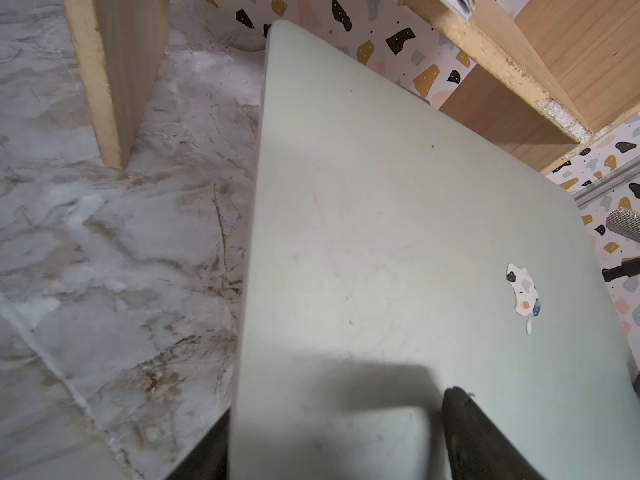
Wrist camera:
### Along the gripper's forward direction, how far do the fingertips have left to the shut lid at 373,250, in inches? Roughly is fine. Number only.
1

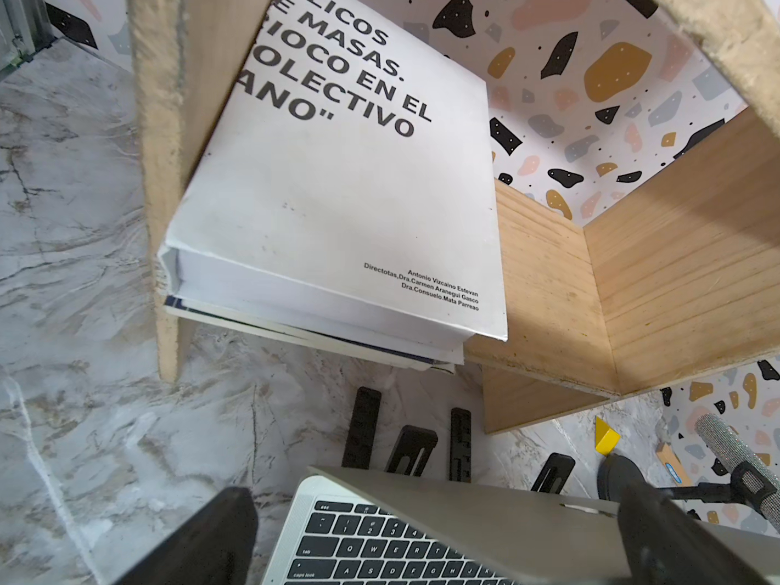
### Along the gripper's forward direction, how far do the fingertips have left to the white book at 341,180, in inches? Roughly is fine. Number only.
5

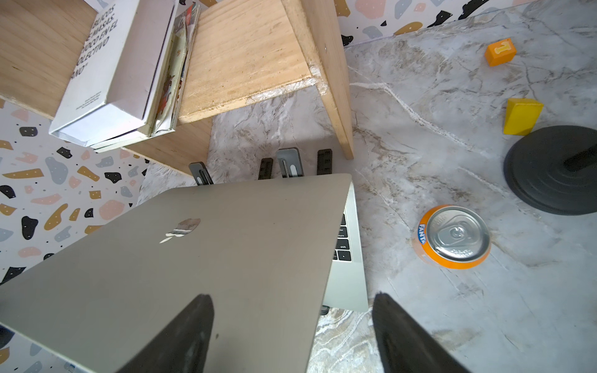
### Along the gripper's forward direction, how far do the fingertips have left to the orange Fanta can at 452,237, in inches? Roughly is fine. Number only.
4

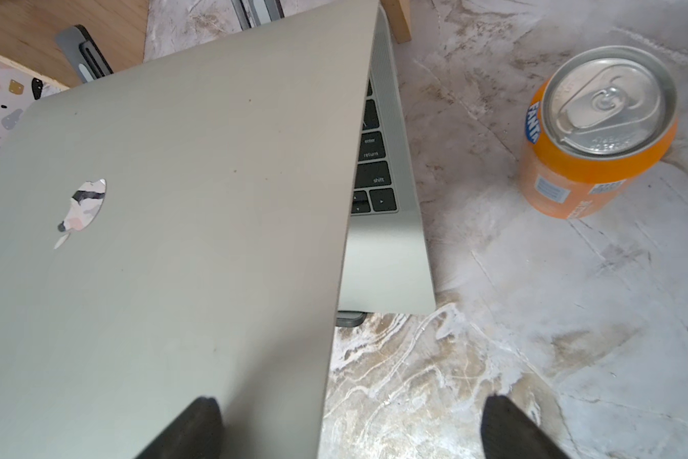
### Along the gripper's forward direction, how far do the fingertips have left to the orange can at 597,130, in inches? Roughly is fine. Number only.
4

